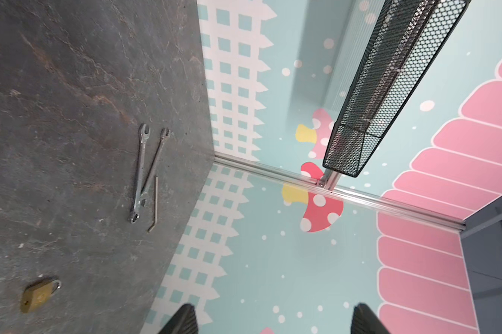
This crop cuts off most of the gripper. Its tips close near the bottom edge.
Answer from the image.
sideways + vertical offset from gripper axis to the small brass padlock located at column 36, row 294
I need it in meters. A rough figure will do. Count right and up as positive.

(-0.26, -0.15)

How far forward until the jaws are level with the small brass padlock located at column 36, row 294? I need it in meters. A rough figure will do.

0.14

